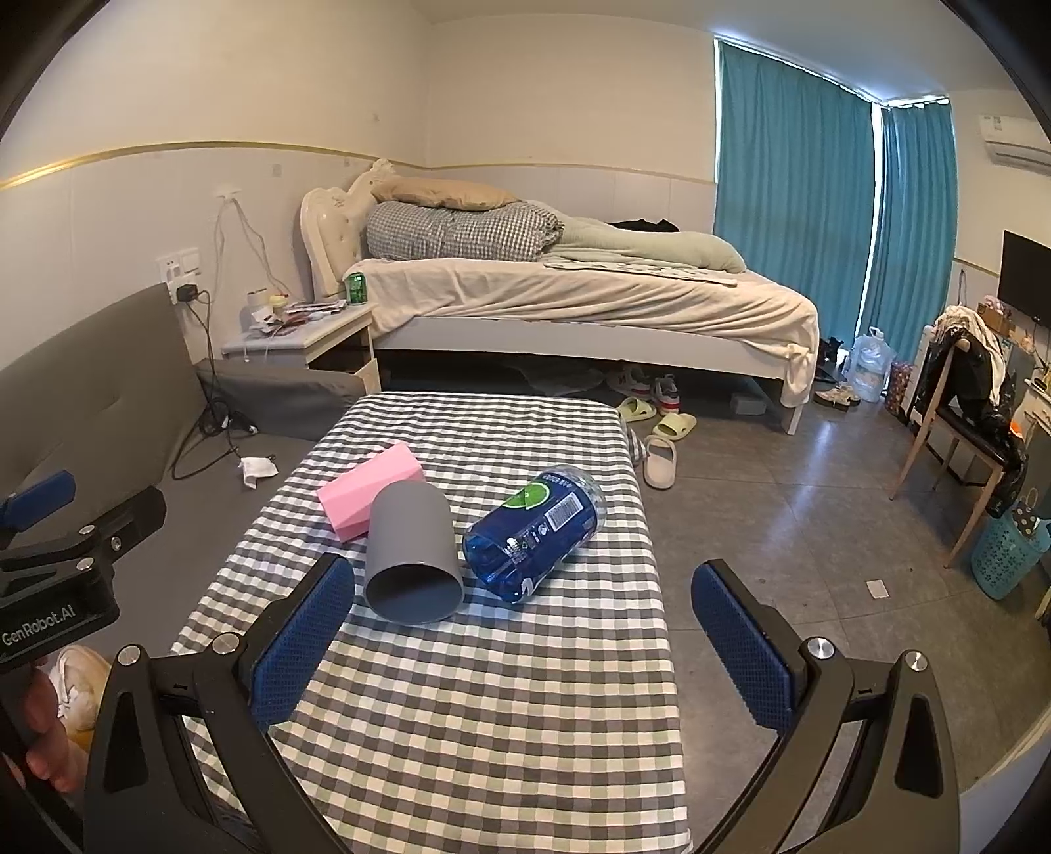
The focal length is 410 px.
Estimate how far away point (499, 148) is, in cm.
232.6
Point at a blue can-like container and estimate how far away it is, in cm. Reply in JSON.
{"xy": [512, 546], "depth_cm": 26.8}
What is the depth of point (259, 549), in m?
0.317
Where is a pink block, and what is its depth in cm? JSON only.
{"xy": [345, 499], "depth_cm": 32.1}
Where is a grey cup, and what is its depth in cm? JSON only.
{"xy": [414, 576], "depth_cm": 30.0}
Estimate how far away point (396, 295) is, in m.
1.480
